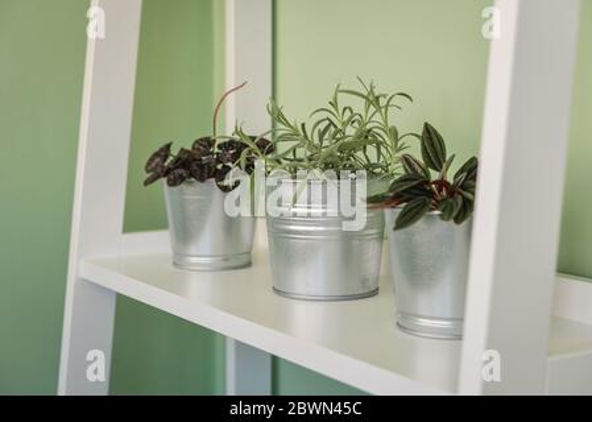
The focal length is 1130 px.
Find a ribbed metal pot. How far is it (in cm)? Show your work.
Pixel: (430, 274)
Edges: (426, 215), (434, 336)
Size in pixels = √((434 − 426)² + (336 − 215)²) = 121 px
True size ≈ 10.9 cm
Distance from the camera = focal length × true size ÷ size in pixels = 1130 × 10.9 ÷ 121 = 101.8 cm
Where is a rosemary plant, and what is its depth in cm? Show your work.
Pixel: (339, 135)
Edges: (251, 148), (412, 133)
Size in pixels = √((412 − 251)² + (148 − 133)²) = 162 px
True size ≈ 17.2 cm
Distance from the camera = focal length × true size ÷ size in pixels = 1130 × 17.2 ÷ 162 = 120.0 cm
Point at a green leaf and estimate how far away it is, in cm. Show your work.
Pixel: (433, 148)
Edges: (426, 121), (438, 170)
Size in pixels = √((438 − 426)² + (170 − 121)²) = 50 px
True size ≈ 4.7 cm
Distance from the camera = focal length × true size ÷ size in pixels = 1130 × 4.7 ÷ 50 = 106.2 cm
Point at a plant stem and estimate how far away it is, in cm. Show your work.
Pixel: (220, 103)
Edges: (212, 135), (245, 81)
Size in pixels = √((245 − 212)² + (135 − 81)²) = 63 px
True size ≈ 7.6 cm
Distance from the camera = focal length × true size ÷ size in pixels = 1130 × 7.6 ÷ 63 = 136.3 cm
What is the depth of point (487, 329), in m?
0.888
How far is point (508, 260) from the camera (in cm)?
89.3
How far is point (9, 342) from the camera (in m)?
1.570
